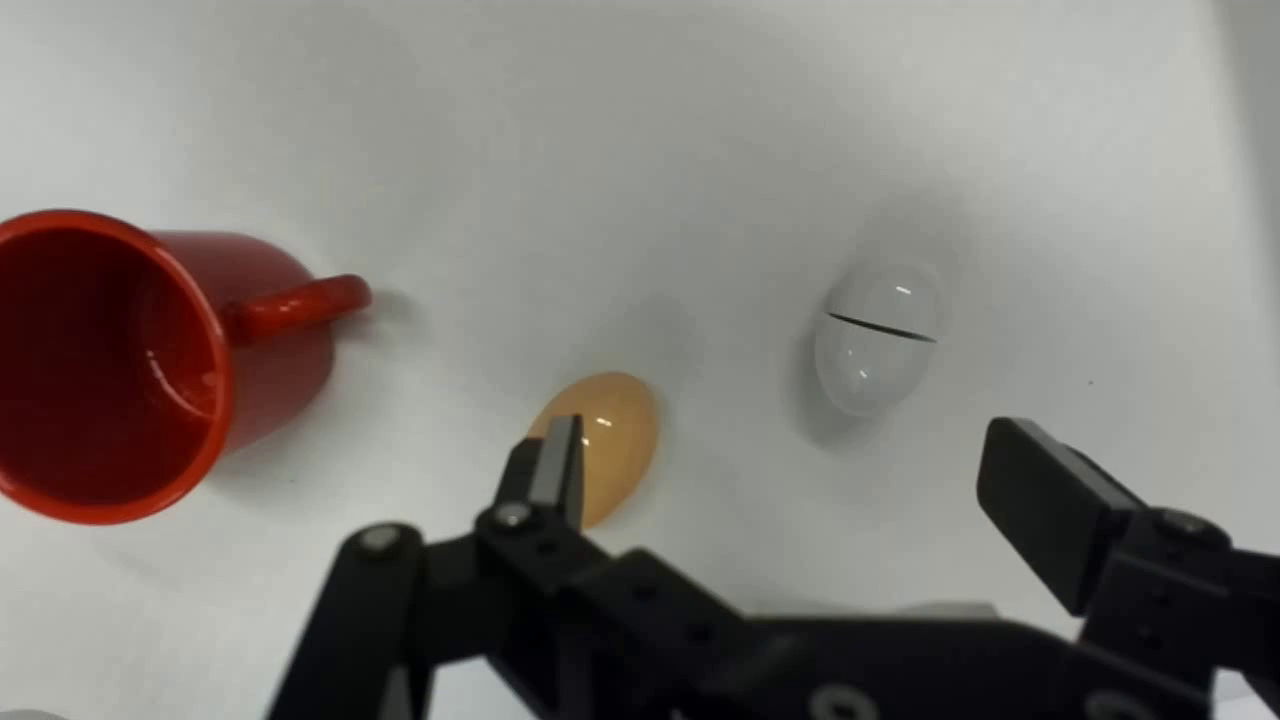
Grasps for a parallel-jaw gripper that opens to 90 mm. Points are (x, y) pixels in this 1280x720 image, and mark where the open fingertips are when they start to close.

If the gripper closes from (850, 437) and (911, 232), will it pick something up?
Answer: Yes

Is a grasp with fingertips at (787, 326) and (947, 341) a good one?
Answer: Yes

